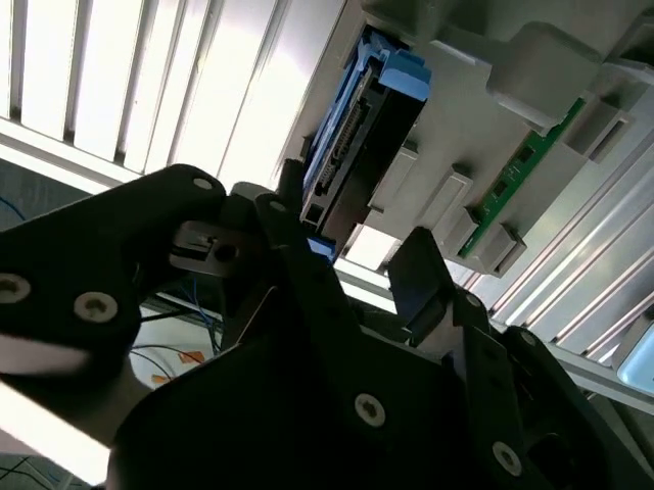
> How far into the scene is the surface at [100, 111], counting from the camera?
302 millimeters, roughly.
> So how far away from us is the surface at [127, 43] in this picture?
276 millimeters from the camera.
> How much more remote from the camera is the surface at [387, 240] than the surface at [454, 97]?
Looks like 72 millimeters.
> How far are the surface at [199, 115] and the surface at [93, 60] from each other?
My estimate is 80 millimeters.
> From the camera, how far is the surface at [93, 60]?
283 millimeters from the camera.
